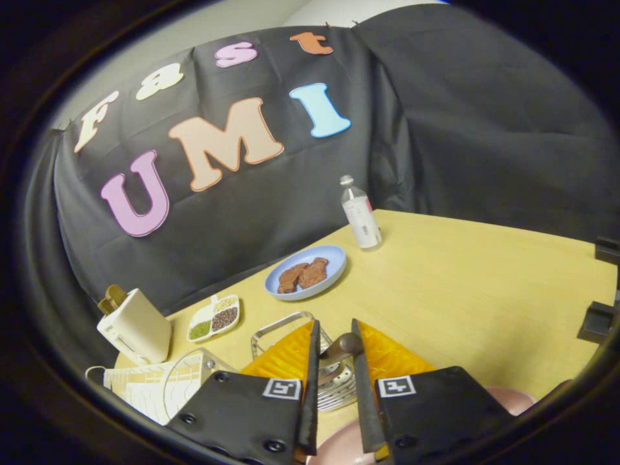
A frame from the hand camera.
Prompt: I want the one farther from the camera, pixel 172,186 or pixel 411,180.
Response: pixel 411,180

Prompt: Which would the camera see as farther away: pixel 230,110 or pixel 406,203?
Response: pixel 406,203

Prompt: Checking: how far is pixel 170,318 from my camera right now?
Response: approx. 57.4 cm

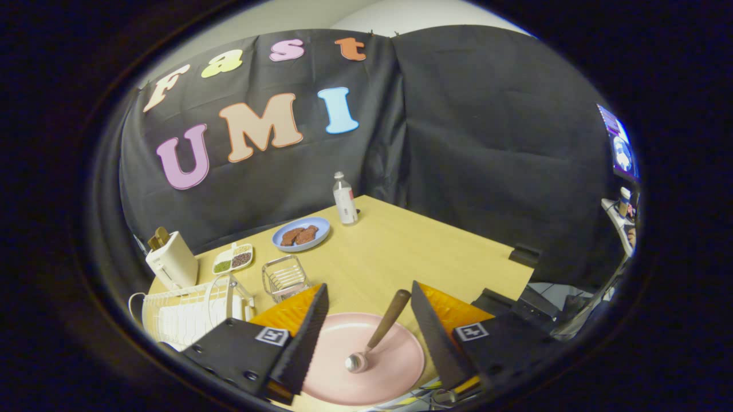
Prompt: I want the one farther from the camera, pixel 523,220 or pixel 445,191.
Response: pixel 445,191

Prompt: Which would the camera see as farther away: pixel 331,229 or pixel 371,263?
Response: pixel 331,229

Prompt: Checking: how far is pixel 474,255 from my camera right now?
Response: approx. 40.9 cm

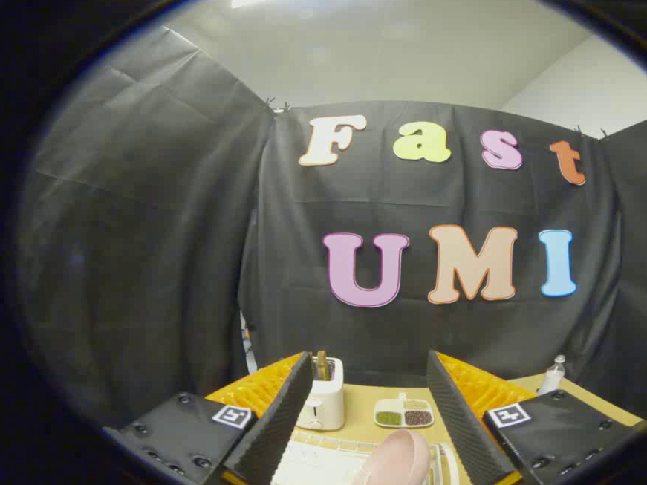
Prompt: I want the one farther from the camera, pixel 507,344 or pixel 429,437.
Response: pixel 507,344

Prompt: Which would the camera see as farther away: pixel 404,255 or pixel 339,438?
Response: pixel 404,255

Prompt: Checking: how far is pixel 206,213 from my camera right now?
Response: approx. 80.3 cm

